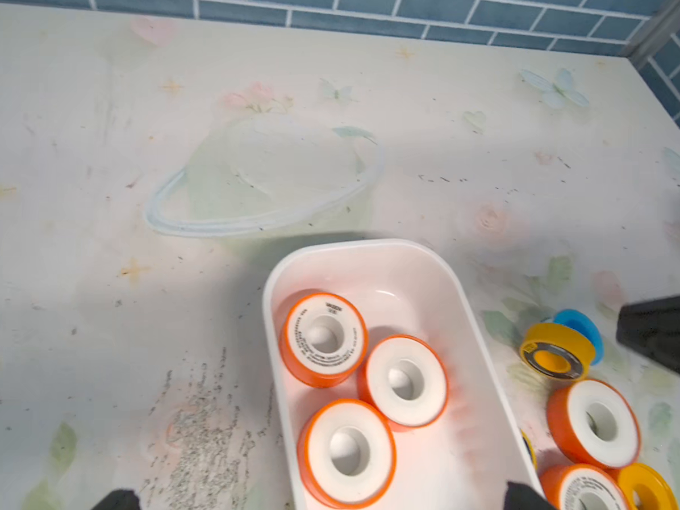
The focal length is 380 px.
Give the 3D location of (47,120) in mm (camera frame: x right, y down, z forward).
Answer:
(-293, -126, 371)

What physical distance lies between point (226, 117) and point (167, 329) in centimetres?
23.8

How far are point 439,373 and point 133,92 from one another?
1.362ft

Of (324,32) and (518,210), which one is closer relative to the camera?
(518,210)

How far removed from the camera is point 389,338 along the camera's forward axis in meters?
0.327

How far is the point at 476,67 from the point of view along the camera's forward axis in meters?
0.610

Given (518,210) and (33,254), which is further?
(518,210)

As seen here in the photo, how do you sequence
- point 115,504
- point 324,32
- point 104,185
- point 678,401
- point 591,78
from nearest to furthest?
point 115,504
point 104,185
point 678,401
point 324,32
point 591,78

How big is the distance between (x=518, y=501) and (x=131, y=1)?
0.609 metres

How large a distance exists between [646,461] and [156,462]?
0.440m

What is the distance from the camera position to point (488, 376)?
11.65 inches

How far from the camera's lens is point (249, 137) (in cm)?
42.5

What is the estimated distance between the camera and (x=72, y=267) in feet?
1.021

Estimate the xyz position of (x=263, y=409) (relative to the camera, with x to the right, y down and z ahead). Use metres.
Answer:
(-0.062, 0.116, 0.299)

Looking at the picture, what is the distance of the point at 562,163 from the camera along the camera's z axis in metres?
0.551

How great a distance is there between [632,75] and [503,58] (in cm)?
27.3

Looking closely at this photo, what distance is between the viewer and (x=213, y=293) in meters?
0.331

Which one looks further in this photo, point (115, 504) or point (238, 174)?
point (238, 174)

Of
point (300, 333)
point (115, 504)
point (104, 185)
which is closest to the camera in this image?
point (115, 504)

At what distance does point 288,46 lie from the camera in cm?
51.8

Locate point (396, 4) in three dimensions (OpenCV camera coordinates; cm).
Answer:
(8.0, -34.0, 57.8)

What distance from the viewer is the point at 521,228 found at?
46.8 centimetres

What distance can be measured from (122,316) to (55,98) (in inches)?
9.62
